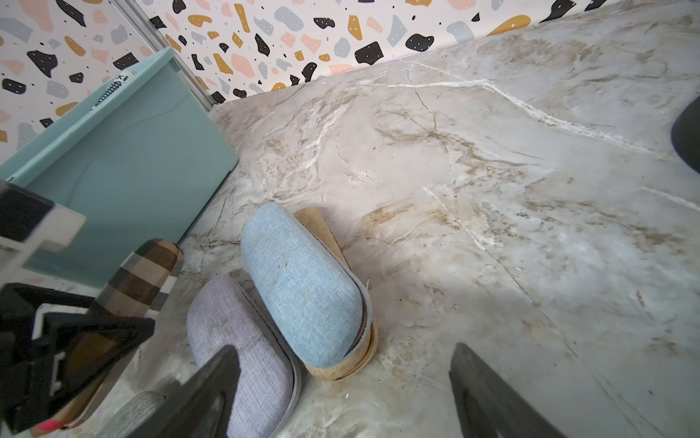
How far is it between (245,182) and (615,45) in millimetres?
492

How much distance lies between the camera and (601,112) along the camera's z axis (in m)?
0.228

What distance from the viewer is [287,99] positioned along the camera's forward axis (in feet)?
1.736

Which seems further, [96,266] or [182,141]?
[182,141]

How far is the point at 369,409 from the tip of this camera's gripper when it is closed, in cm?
10.9

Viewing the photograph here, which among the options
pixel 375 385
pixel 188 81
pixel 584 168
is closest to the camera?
pixel 375 385

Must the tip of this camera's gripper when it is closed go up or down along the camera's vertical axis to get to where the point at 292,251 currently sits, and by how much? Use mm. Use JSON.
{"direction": "up", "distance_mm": 26}

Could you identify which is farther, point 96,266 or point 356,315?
point 96,266

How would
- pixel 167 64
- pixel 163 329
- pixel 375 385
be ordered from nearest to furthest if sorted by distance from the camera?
pixel 375 385, pixel 163 329, pixel 167 64

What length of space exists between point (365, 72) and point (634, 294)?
0.449 metres

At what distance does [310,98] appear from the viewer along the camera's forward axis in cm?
48.5

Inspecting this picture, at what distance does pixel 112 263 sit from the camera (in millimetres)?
310

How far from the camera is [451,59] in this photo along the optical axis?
1.215ft

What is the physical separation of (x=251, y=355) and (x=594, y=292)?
244mm

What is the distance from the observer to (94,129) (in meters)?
0.274

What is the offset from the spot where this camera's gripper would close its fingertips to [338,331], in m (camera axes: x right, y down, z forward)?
(-0.005, 0.014, 0.053)

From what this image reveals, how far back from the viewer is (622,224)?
17.4cm

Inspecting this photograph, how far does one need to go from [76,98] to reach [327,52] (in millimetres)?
547

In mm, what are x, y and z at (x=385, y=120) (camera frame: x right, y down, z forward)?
(58, -129, 351)

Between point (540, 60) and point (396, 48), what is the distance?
9.90 inches

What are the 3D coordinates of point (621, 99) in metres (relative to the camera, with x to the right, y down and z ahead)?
(0.257, -0.102, 0.227)

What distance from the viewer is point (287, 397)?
0.175 m

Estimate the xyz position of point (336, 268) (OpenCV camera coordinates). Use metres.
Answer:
(-0.006, 0.033, 0.168)

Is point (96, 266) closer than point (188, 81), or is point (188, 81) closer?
point (96, 266)

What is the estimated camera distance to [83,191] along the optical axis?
0.903 ft

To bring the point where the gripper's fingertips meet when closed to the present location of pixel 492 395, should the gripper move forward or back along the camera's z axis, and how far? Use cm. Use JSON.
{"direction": "back", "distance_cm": 2.5}

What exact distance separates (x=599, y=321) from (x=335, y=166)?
0.282 m
